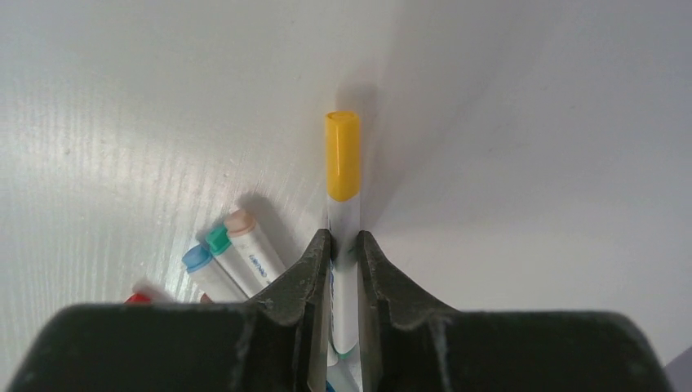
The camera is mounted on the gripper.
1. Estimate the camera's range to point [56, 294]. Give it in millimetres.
166
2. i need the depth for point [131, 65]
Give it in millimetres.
117
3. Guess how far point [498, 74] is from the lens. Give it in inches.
4.8
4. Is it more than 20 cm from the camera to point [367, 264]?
no
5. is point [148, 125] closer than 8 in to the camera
yes
